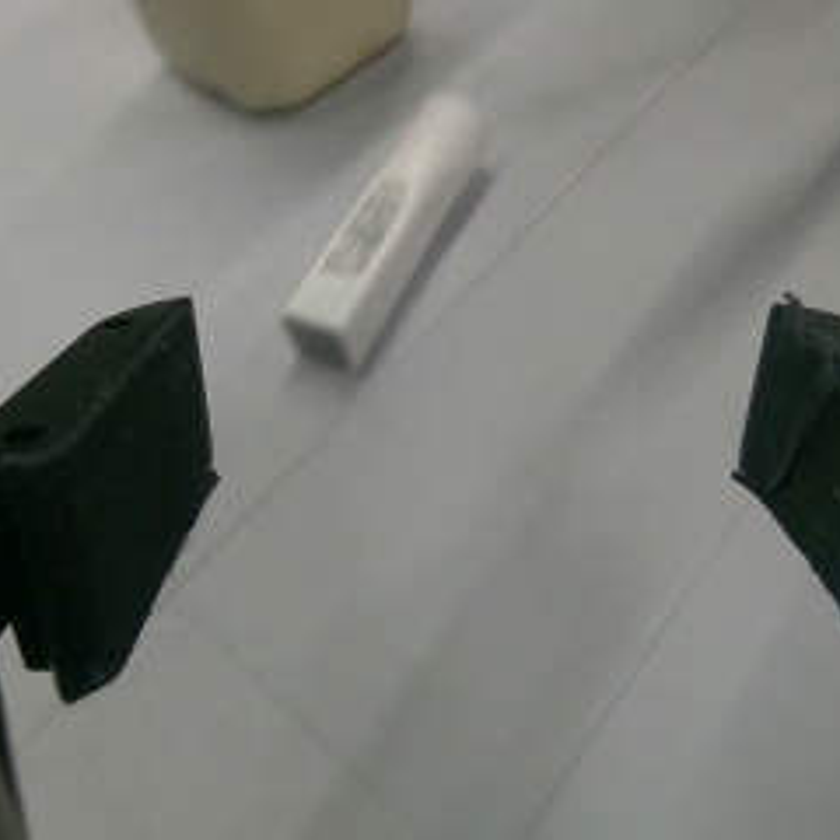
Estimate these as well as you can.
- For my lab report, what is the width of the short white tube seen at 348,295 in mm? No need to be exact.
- About 22 millimetres.
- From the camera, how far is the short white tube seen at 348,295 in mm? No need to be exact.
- Looks like 193 millimetres.
